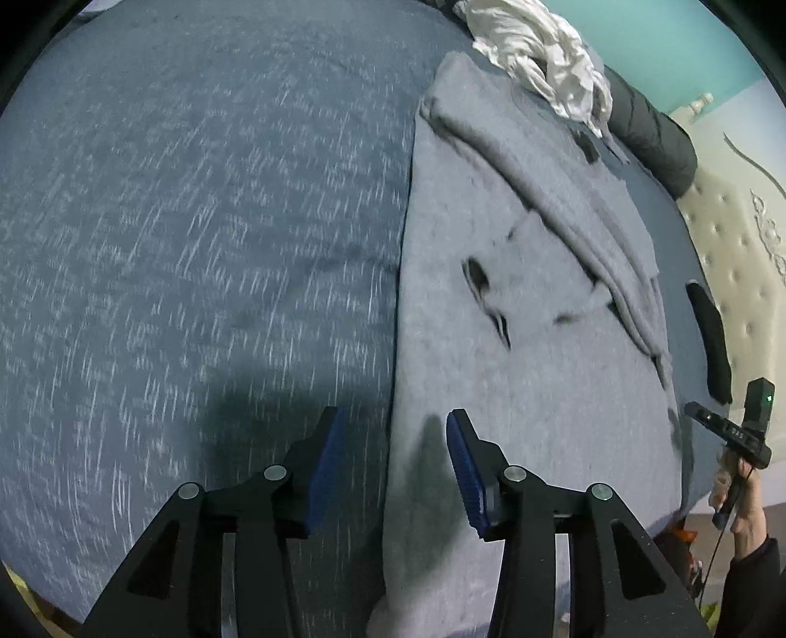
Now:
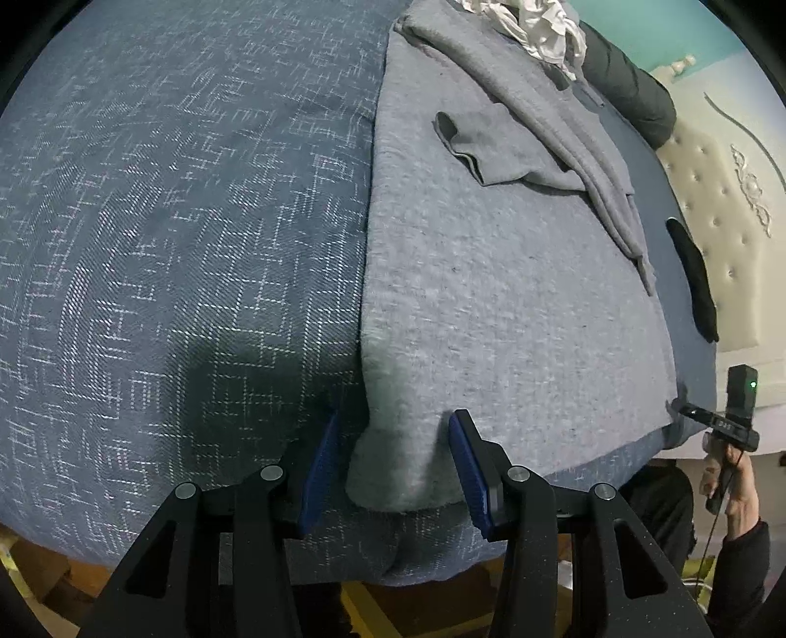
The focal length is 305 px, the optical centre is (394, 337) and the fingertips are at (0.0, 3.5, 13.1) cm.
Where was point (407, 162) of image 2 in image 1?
[432, 350]
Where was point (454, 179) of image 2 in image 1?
[480, 353]
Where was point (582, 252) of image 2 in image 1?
[601, 376]
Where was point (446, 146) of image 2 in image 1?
[476, 296]
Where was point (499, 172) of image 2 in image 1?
[527, 325]
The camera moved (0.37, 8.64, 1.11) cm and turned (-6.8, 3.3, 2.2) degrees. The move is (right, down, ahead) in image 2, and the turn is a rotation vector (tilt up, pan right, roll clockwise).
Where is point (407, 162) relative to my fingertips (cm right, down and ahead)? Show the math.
Same point in image 1: (432, 350)
Lens distortion: too large to triangulate
Depth by eye ~ 16.1 cm
Right of the camera ~ 0.8 cm
Down from the camera ~ -10.5 cm
From the fingertips = (right, down, depth) - fingertips = (0.8, -10.5, 16.1) - (0.0, 3.5, 13.1) = (0.8, -14.0, 3.0) cm
Between the fingers? no
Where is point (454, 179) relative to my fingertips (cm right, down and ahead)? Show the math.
Same point in image 1: (480, 353)
Lens distortion: too large to triangulate
Depth by eye ~ 17.7 cm
Right of the camera ~ 3.9 cm
Down from the camera ~ -10.3 cm
From the fingertips = (right, down, depth) - fingertips = (3.9, -10.3, 17.7) - (0.0, 3.5, 13.1) = (3.9, -13.8, 4.6) cm
Between the fingers? no
